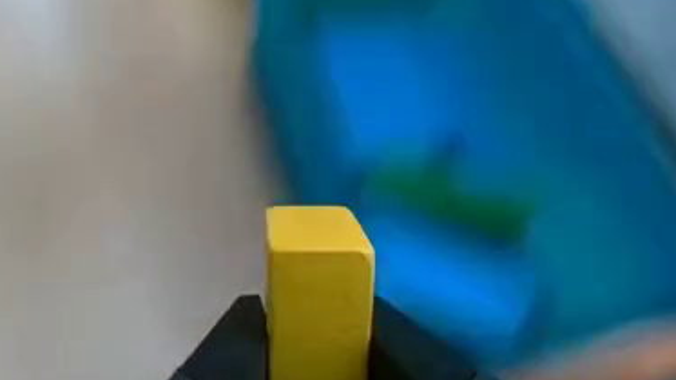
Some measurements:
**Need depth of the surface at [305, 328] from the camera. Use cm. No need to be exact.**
Somewhere near 8 cm.

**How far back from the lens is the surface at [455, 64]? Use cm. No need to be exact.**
It's roughly 30 cm from the lens.

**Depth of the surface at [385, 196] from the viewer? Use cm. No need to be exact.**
Approximately 25 cm.

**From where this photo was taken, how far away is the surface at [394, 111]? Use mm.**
About 278 mm.

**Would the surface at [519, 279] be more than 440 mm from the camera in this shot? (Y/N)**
N.

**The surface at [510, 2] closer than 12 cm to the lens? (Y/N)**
N.

